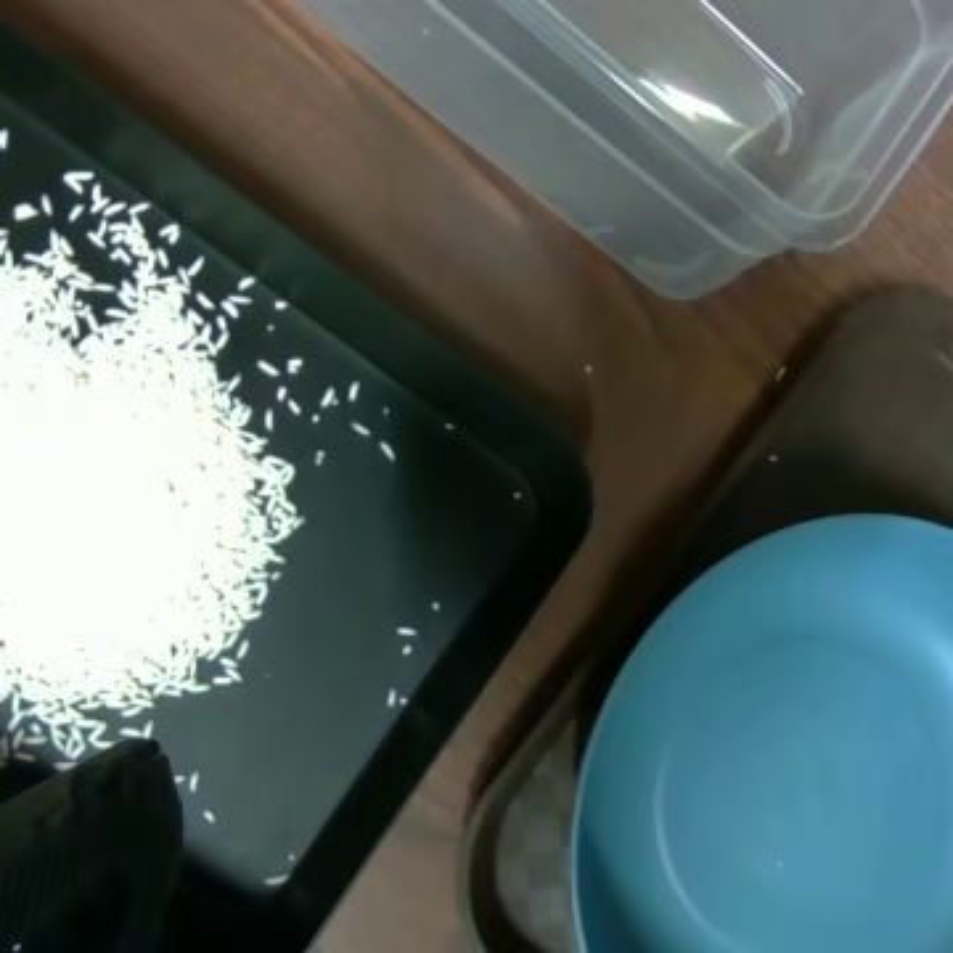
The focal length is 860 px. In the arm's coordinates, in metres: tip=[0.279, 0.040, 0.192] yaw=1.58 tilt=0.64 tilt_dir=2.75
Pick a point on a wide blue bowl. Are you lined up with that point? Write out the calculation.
Wide blue bowl: at (864, 649)
Going straight down, the gripper lands at: (403, 652)
Offset right in the picture ≈ 0.170 m
Offset up in the picture ≈ 0.000 m
Picture right, in the arm's axes = (cos(yaw), sin(yaw)) = (cos(1.58), sin(1.58)) = (-0.009, 1.000)
Picture up, in the arm's axes = (-sin(yaw), cos(yaw)) = (-1.000, -0.009)
Move = offset right × picture right + offset up × picture up = 0.170 × (-0.009, 1.000) + 0.000 × (-1.000, -0.009) = (-0.002, 0.170) m
New position = tip + move = (0.279, 0.040) + (-0.002, 0.170) = (0.277, 0.210) m
Length of the move = √((-0.002)² + 0.170²) = 0.170 m
Lined up (within 0.02 m)? 0.170 ≥ 0.02, so no
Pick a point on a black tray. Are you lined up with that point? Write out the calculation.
Black tray: at (446, 528)
Going straight down, the gripper lands at: (403, 652)
Offset right in the picture ≈ 0.012 m
Offset up in the picture ≈ 0.041 m
Picture right, in the arm's axes = (cos(yaw), sin(yaw)) = (cos(1.58), sin(1.58)) = (-0.009, 1.000)
Picture up, in the arm's axes = (-sin(yaw), cos(yaw)) = (-1.000, -0.009)
Move = offset right × picture right + offset up × picture up = 0.012 × (-0.009, 1.000) + 0.041 × (-1.000, -0.009) = (-0.041, 0.012) m
New position = tip + move = (0.279, 0.040) + (-0.041, 0.012) = (0.238, 0.052) m
Length of the move = √((-0.041)² + 0.012²) = 0.043 m
Lined up (within 0.02 m)? 0.043 ≥ 0.02, so no
